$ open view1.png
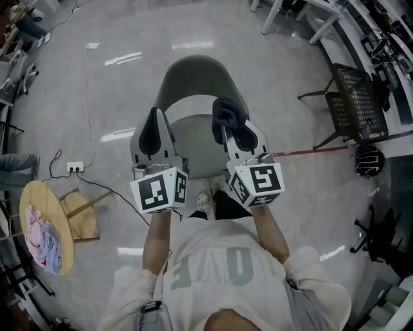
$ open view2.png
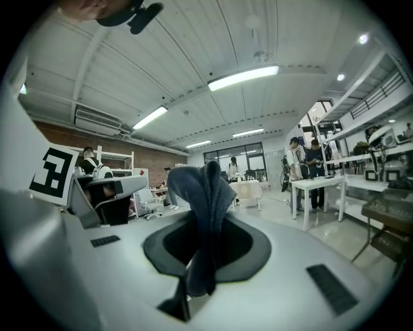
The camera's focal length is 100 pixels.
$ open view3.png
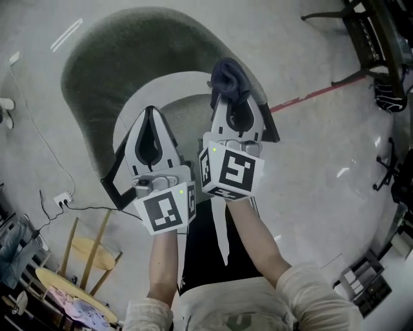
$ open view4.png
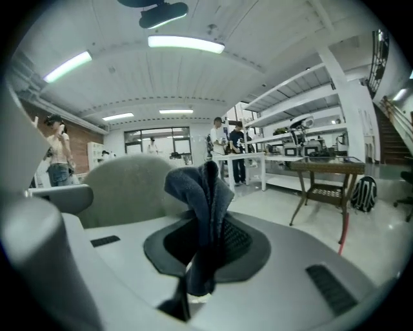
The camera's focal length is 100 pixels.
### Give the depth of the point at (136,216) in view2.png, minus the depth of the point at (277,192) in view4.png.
2.2 ft

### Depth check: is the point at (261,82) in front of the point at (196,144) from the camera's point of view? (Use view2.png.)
yes

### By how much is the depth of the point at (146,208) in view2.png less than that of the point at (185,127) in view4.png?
8.3 ft

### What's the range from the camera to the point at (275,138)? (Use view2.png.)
14.3 ft

